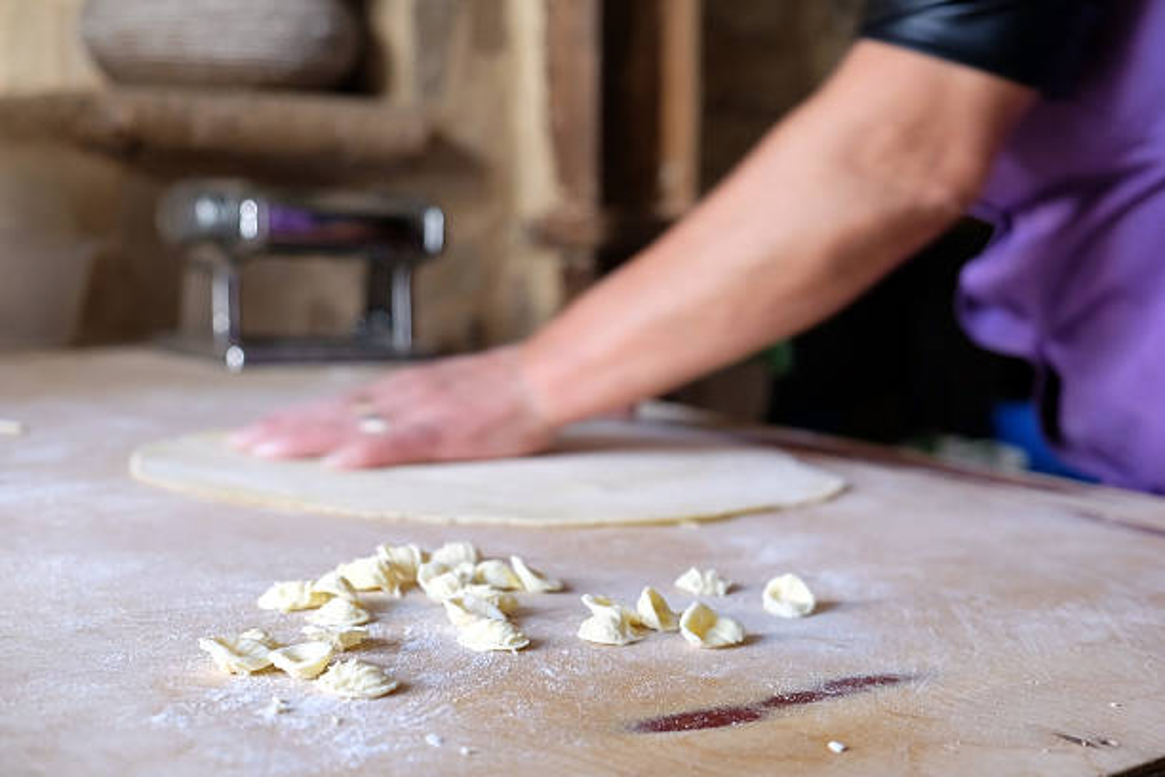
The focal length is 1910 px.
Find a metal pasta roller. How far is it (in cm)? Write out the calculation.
Pixel: (303, 235)
Edge pixels: (162, 235), (410, 277)
Size in pixels = sqrt((410 - 162)**2 + (277 - 235)**2) = 252 px
Real size ~ 19.6 cm
Depth = focal length * real size / size in pixels = 1910 * 19.6 / 252 = 148.6 cm
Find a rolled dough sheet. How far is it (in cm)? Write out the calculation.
Pixel: (513, 484)
Edge pixels: (130, 467), (844, 484)
Size in pixels = sqrt((844 - 130)**2 + (484 - 467)**2) = 714 px
Real size ~ 34.6 cm
Depth = focal length * real size / size in pixels = 1910 * 34.6 / 714 = 92.6 cm
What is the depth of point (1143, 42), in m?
0.92
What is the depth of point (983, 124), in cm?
88.7
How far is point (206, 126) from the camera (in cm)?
166.9
